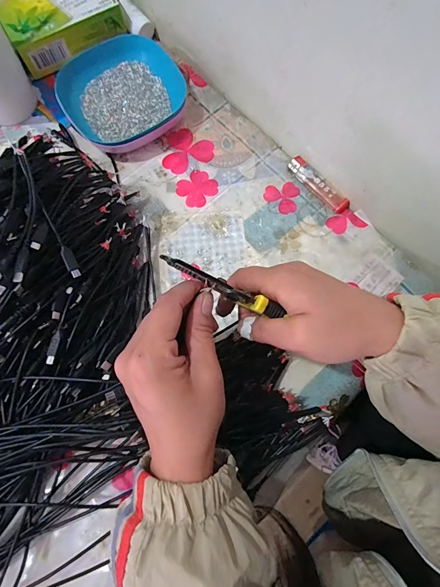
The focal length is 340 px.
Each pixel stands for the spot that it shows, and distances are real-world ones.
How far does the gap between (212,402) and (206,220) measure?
231 mm

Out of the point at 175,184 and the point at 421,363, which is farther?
the point at 175,184

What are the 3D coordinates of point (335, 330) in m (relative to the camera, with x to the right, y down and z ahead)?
(0.076, 0.024, 0.227)

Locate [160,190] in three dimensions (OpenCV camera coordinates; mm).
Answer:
(-70, -122, 408)

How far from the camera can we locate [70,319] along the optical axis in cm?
31.8

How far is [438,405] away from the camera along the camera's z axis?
23.3 cm

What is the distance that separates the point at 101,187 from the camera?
1.192ft

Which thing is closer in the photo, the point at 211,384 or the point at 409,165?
the point at 211,384

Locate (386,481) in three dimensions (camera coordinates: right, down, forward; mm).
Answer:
(141, 158, 291)

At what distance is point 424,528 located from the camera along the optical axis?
241 millimetres

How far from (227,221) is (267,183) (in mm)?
71

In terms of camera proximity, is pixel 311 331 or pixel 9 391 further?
pixel 9 391

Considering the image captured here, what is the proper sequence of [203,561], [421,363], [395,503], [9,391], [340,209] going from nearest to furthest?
[203,561]
[421,363]
[395,503]
[9,391]
[340,209]

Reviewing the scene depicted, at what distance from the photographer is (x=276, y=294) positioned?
251mm

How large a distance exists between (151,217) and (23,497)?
0.973 ft

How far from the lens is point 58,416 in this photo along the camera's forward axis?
0.305 m

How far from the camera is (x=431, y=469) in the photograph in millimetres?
270

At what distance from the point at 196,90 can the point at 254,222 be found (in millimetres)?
203

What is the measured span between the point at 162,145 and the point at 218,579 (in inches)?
16.64

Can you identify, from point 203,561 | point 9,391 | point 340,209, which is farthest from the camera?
point 340,209

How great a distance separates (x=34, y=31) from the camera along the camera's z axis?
40.9 centimetres

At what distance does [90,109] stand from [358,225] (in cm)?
35.2

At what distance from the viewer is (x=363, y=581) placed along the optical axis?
248 mm
